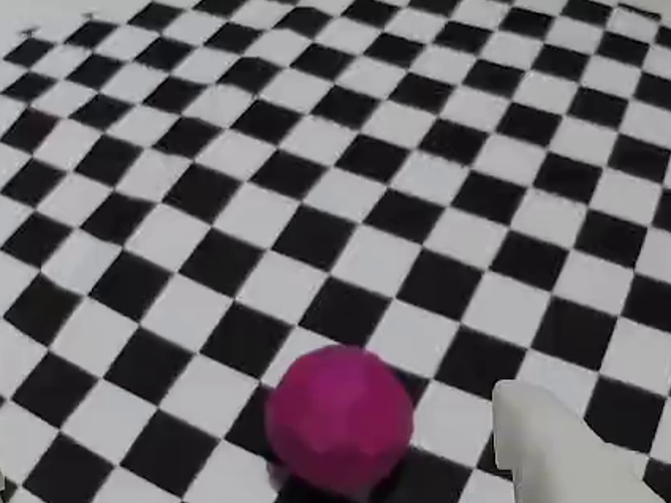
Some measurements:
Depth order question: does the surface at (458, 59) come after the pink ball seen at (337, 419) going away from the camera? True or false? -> True.
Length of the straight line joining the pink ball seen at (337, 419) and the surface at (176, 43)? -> 196 millimeters.
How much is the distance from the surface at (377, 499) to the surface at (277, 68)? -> 171 millimeters.
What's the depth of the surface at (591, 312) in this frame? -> 235 millimeters.
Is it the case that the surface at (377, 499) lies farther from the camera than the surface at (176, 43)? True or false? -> False.
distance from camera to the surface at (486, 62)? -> 312 millimeters.
